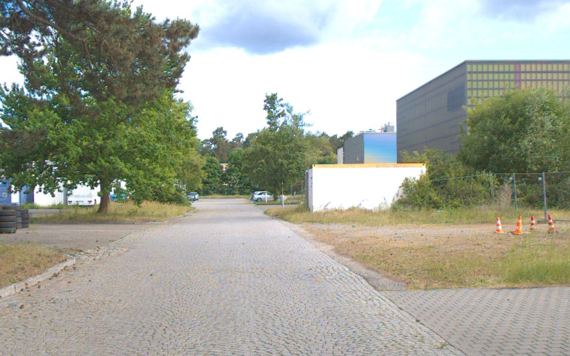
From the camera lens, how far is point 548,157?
37378mm

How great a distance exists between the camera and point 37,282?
12.5 metres

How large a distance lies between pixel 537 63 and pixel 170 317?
50.2 meters

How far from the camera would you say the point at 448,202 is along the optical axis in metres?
37.1

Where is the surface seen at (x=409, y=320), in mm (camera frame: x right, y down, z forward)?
(1499, 1633, 8640)

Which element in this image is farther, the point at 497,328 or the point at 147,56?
the point at 147,56

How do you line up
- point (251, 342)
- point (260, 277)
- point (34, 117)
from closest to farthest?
point (251, 342) → point (260, 277) → point (34, 117)

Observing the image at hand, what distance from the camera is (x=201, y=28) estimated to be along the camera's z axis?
1842cm

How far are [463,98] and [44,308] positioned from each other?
4788cm

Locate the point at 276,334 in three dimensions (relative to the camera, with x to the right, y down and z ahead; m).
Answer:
(-0.09, 1.58, 7.59)

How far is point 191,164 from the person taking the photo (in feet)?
214

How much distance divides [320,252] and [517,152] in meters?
22.9

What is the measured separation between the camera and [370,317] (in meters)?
8.66

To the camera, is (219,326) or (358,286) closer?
(219,326)

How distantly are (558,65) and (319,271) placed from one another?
45899mm

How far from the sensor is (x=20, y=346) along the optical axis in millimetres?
7127

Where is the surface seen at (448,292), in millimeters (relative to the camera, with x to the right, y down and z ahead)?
(2424, 1635, 10719)

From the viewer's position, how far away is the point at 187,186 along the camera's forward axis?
65252mm

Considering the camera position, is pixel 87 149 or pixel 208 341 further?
pixel 87 149

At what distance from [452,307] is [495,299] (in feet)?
2.80

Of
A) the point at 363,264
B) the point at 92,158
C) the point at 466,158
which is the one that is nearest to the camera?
the point at 363,264

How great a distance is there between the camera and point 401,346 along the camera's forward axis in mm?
7092

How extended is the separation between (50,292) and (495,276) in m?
7.47
